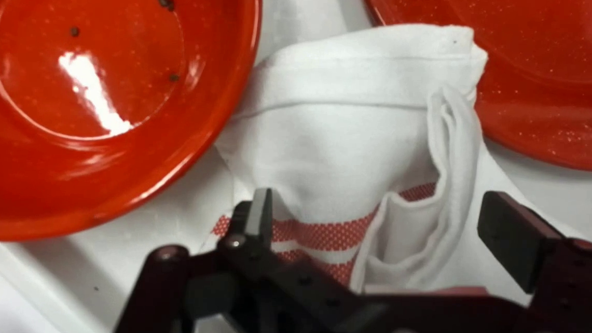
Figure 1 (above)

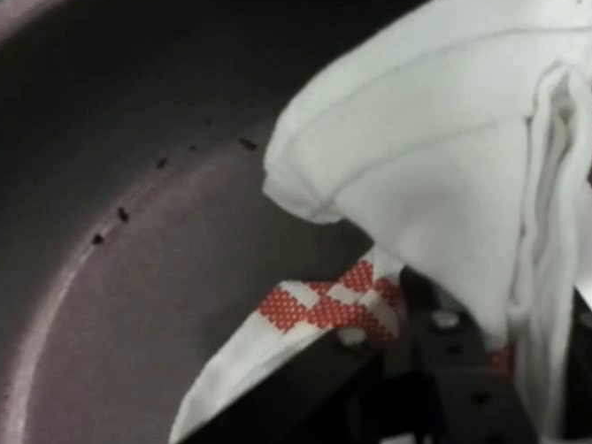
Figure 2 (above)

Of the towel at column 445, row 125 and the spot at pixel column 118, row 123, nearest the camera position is the towel at column 445, row 125.
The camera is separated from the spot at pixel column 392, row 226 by 5.7 inches.
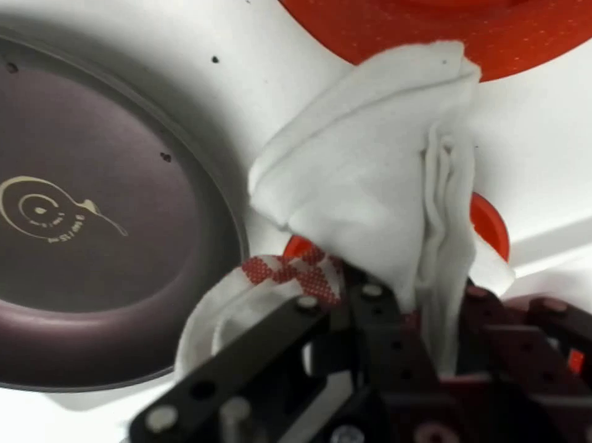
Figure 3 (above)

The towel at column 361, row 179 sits 5.5 inches from the camera.
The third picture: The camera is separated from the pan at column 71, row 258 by 14.8 inches.
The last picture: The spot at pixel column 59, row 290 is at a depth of 15.5 inches.
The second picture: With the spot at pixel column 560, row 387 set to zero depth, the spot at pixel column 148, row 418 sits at 3.0 inches.
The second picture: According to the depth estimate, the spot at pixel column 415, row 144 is 5.5 inches from the camera.
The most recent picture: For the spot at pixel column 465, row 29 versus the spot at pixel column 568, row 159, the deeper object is the spot at pixel column 568, row 159.
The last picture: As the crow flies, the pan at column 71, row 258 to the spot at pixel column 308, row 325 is 12.8 inches.
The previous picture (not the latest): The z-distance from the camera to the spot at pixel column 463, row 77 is 5.4 inches.
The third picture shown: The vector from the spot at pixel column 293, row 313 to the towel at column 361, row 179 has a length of 1.9 inches.
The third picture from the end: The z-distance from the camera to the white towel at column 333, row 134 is 5.6 inches.
